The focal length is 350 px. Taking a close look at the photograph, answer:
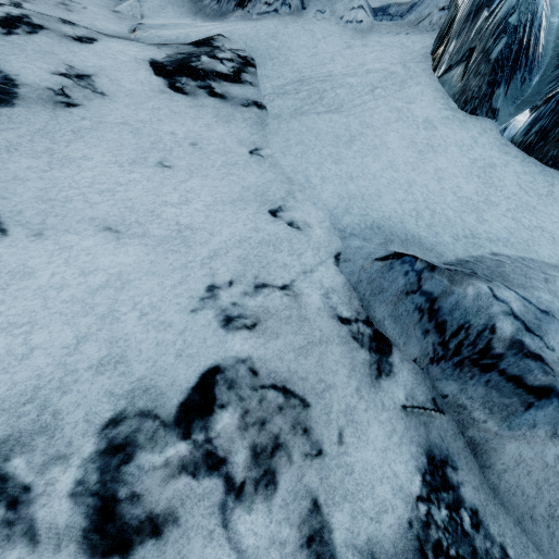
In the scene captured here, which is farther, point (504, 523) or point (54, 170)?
point (54, 170)

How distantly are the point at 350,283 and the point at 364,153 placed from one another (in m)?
2.14

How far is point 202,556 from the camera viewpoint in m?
1.45

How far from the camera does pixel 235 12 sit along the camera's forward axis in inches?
309

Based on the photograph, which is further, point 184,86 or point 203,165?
point 184,86

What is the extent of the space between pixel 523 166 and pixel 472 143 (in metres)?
0.65

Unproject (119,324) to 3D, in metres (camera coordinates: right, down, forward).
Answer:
(-0.97, 0.27, 2.10)

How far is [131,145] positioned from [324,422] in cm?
334

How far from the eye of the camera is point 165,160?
363cm

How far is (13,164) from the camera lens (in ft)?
9.42

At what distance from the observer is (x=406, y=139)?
14.6ft

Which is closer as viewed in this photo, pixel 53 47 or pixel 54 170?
pixel 54 170

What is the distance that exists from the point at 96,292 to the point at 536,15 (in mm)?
5876

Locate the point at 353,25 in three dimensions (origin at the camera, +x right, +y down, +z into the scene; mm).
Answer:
(1499, -5132, 6917)

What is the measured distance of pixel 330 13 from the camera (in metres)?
7.14

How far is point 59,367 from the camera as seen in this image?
6.02 feet

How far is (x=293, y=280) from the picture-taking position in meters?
2.75

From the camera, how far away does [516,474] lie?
7.32ft

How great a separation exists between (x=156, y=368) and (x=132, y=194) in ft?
5.98

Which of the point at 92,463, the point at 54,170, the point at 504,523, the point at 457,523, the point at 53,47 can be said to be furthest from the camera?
the point at 53,47

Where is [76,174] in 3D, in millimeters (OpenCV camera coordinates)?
(-1815, -941, 3058)

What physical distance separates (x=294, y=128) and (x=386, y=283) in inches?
116

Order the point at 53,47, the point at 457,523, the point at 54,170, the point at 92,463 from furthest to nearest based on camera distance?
the point at 53,47, the point at 54,170, the point at 457,523, the point at 92,463
